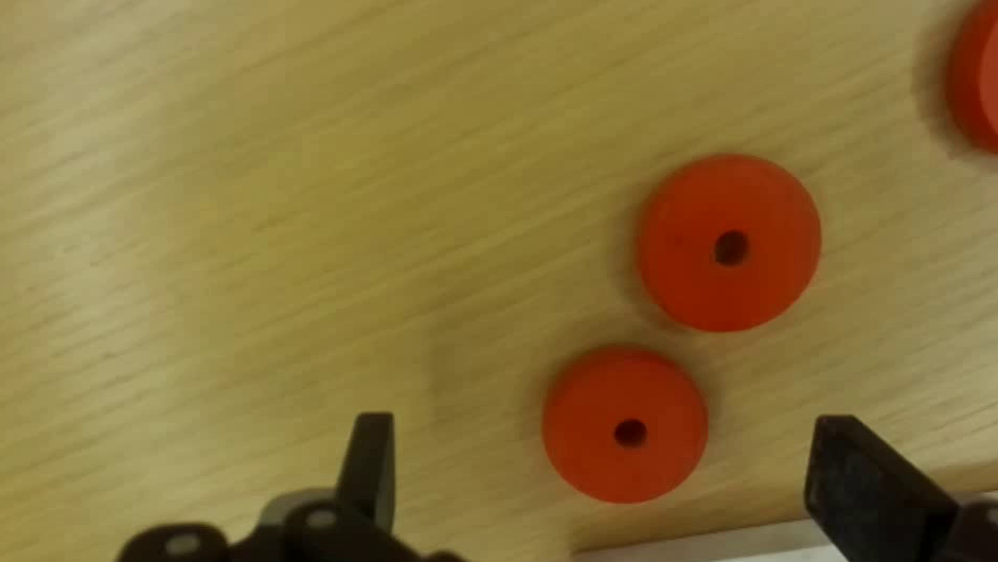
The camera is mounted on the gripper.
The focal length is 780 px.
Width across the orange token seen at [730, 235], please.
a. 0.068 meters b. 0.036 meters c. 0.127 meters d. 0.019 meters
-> b
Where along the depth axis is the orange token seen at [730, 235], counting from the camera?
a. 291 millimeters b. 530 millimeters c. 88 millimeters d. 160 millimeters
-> d
